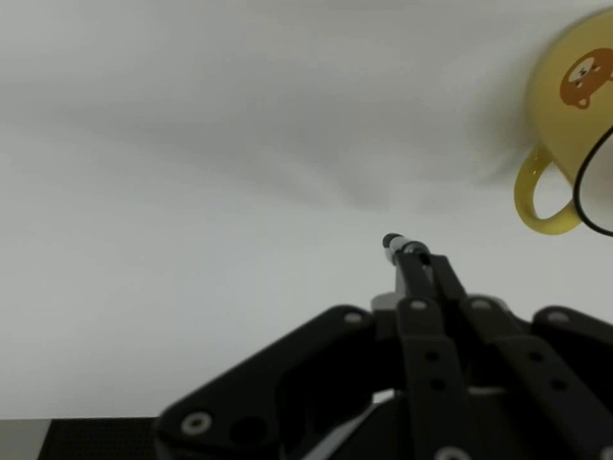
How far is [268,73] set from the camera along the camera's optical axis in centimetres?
26.4

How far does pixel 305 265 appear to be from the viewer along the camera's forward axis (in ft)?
1.264

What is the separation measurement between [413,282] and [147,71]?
0.199 metres

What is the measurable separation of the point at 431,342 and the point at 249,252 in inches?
11.02

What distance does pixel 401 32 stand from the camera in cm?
24.7

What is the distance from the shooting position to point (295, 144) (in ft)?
0.981

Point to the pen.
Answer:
(398, 245)

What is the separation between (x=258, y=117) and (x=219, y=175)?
5.3 centimetres

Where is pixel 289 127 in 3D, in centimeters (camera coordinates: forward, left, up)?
(29.0, 1.0, 6.3)

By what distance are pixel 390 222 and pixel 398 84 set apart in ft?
0.376

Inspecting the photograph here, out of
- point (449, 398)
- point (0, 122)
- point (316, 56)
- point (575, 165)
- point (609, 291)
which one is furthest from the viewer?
point (609, 291)

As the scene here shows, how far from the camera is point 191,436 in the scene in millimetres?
84

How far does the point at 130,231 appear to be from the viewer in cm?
35.3

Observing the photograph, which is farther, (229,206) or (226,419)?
(229,206)

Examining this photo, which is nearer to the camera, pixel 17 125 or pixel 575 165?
pixel 575 165

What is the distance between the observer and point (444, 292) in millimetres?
137

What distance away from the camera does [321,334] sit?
112 mm

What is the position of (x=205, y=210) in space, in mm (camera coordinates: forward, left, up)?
(339, 71, 14)
